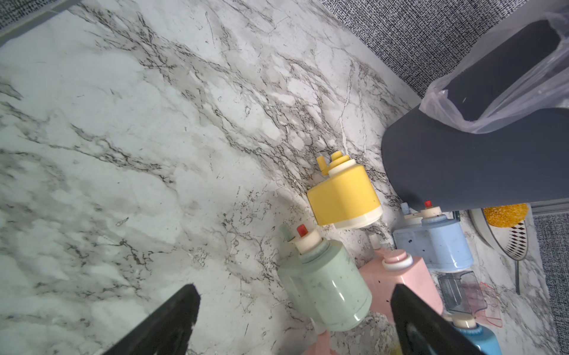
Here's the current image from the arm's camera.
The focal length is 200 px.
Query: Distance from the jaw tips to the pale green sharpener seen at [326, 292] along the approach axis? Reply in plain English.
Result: Moving straight along its axis, the tool tip reaches the level of the pale green sharpener seen at [326, 292] after 4.3 cm.
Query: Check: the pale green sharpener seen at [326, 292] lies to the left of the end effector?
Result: no
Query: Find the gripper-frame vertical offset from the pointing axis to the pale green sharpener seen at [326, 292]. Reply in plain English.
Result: In the end effector's frame, the vertical correction needed to align with the pale green sharpener seen at [326, 292] is 5.9 cm down.
